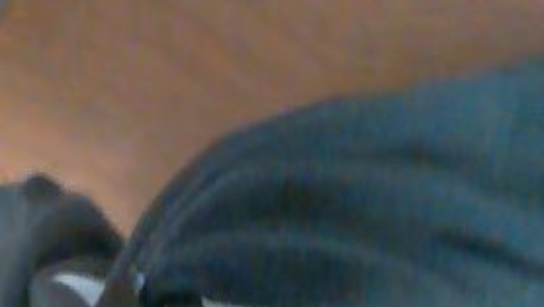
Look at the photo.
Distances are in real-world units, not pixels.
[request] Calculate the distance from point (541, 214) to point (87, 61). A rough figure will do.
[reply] Roughly 28 cm
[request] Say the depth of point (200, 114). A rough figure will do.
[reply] Roughly 40 cm
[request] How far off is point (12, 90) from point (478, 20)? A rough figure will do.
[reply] Roughly 31 cm
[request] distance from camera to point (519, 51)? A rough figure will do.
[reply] Roughly 38 cm
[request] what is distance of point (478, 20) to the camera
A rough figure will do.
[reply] Roughly 38 cm
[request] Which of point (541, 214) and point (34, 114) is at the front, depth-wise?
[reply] Point (541, 214)
